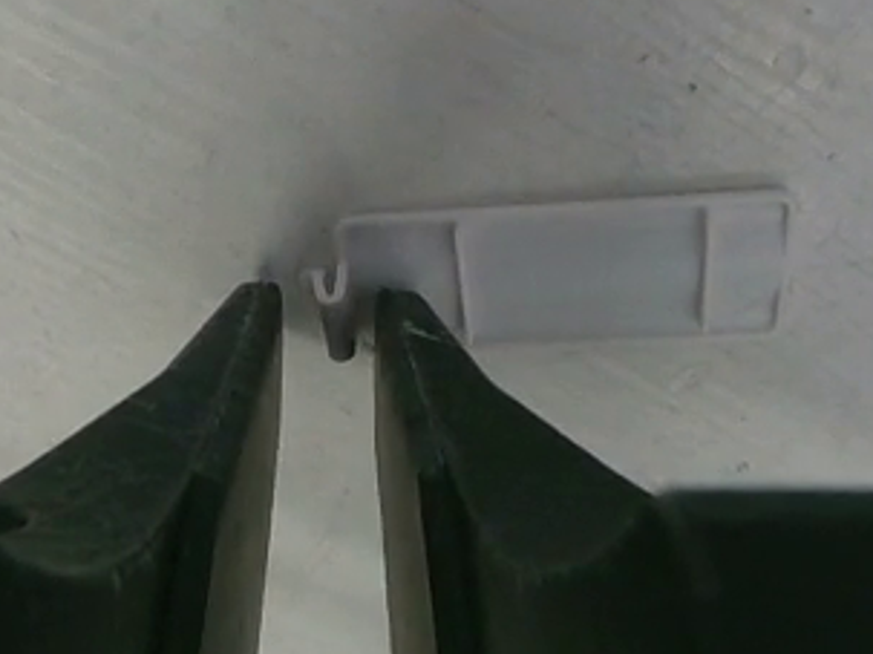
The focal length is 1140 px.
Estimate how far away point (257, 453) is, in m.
0.105
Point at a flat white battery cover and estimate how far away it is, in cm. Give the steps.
Pixel: (583, 266)
Edge pixels: (312, 283), (784, 259)
Size in the image = √((784 − 312)² + (283 − 259)²) = 473 px
Real size ≈ 6.0 cm
Distance = focal length × real size ÷ size in the image = 1140 × 6.0 ÷ 473 = 14.5 cm
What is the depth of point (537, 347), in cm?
15.4
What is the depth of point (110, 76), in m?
0.133
